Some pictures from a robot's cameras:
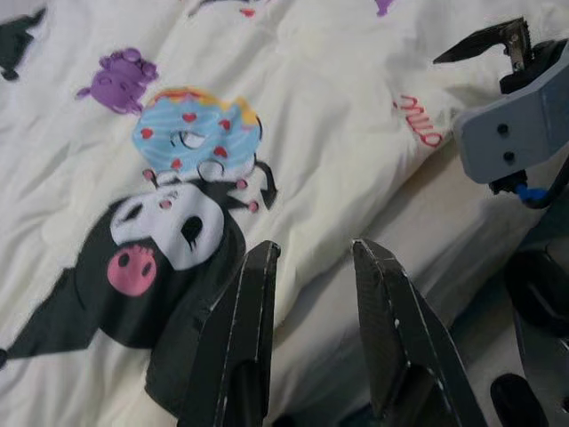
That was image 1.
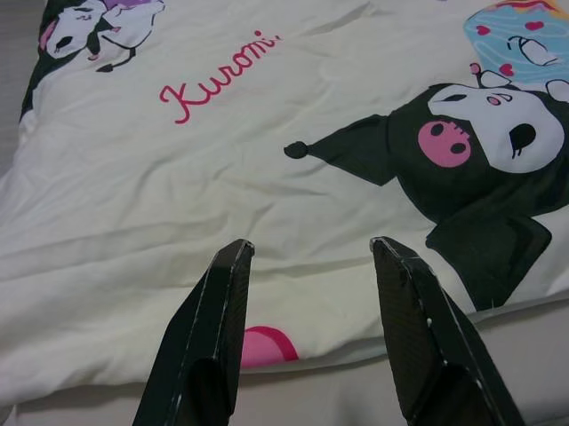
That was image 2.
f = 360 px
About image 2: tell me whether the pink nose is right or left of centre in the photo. Right.
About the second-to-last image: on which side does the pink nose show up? Left.
